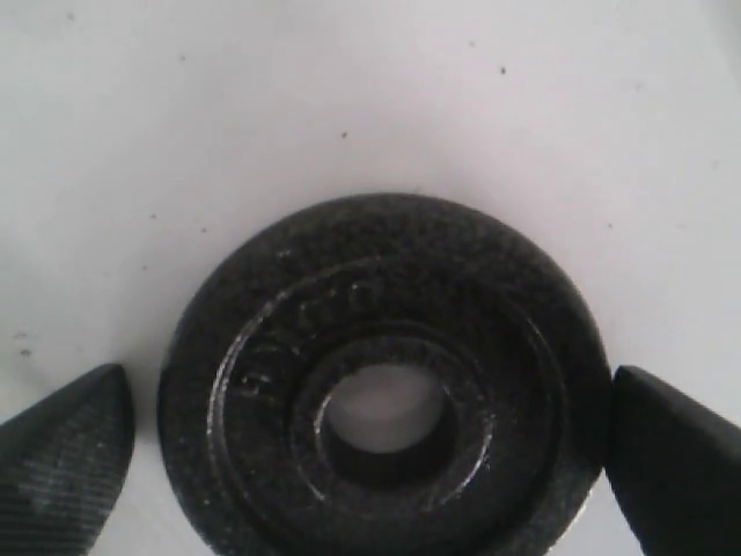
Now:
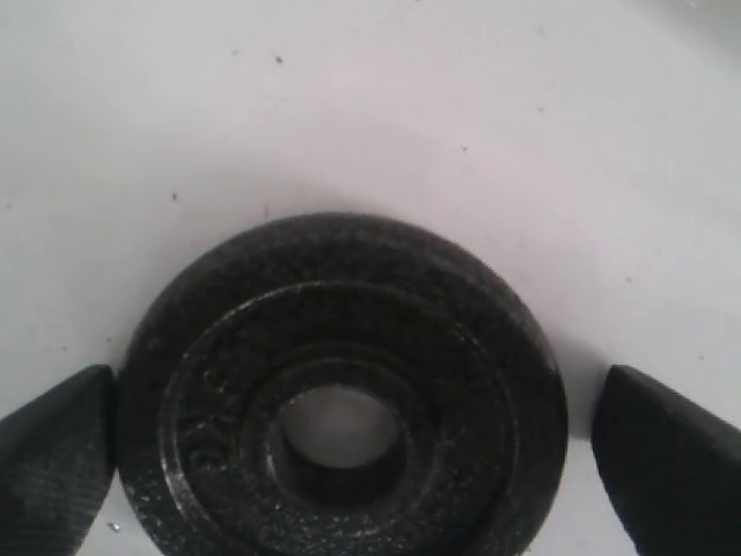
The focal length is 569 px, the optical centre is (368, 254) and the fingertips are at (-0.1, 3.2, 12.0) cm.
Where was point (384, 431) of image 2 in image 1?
[427, 416]
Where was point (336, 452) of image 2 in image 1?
[374, 437]
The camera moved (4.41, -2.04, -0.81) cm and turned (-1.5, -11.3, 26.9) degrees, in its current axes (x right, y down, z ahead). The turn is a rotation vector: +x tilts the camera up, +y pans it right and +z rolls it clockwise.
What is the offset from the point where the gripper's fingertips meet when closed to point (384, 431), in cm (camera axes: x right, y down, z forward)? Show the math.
Same point in image 1: (427, 416)
Lens distortion: small
Without the rotation = (427, 416) rotated by (1.5, 11.3, -26.9) degrees = (608, 336)
Parallax in x = 608 - 384 = 224 px
Pixels from centre = 608 - 368 = 240 px
Depth = (focal length × move right - pixels from centre × move ahead) / parallax = (569 × 4.41 - 240 × (-0.81)) / 224 = (2509.29 - (-194.4)) / 224 = 2703.69 / 224 = 12.1 cm
Right of the camera = (x - centre x) × depth / focal length = (384 - 368) × 12.1 / 569 = 0.3 cm
Down from the camera = (y - centre y) × depth / focal length = (431 - 254) × 12.1 / 569 = 3.8 cm
From the fingertips = (right, down, depth) - fingertips = (0.3, 3.8, 12.1) - (-0.1, 3.2, 12.0) = (0.4, 0.6, 0.1) cm
Is that point where the fingertips would close? yes
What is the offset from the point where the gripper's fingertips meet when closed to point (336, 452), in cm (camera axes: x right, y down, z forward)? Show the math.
Same point in image 1: (374, 437)
Lens distortion: small
Without the rotation = (374, 437) rotated by (1.5, 11.3, -26.9) degrees = (565, 378)
Parallax in x = 565 - 336 = 229 px
Pixels from centre = 565 - 368 = 197 px
Depth = (focal length × move right - pixels from centre × move ahead) / parallax = (569 × 4.41 - 197 × (-0.81)) / 229 = (2509.29 - (-159.57)) / 229 = 2668.86 / 229 = 11.7 cm
Right of the camera = (x - centre x) × depth / focal length = (336 - 368) × 11.7 / 569 = -0.7 cm
Down from the camera = (y - centre y) × depth / focal length = (452 - 254) × 11.7 / 569 = 4.1 cm
From the fingertips = (right, down, depth) - fingertips = (-0.7, 4.1, 11.7) - (-0.1, 3.2, 12.0) = (-0.6, 0.9, -0.3) cm
Is that point where the fingertips would close? yes
